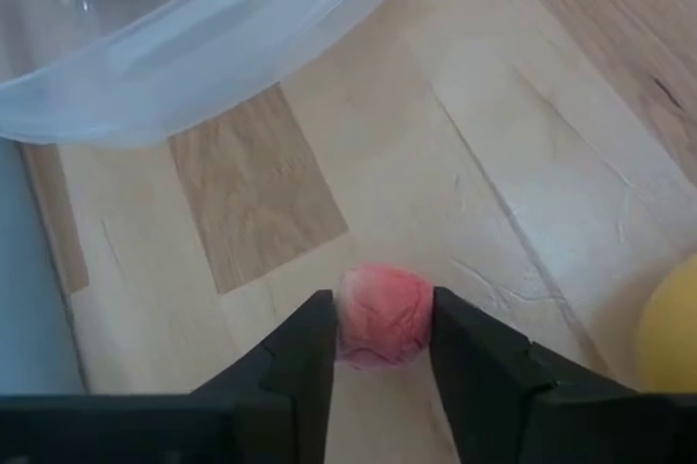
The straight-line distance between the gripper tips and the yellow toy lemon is 6.3cm.
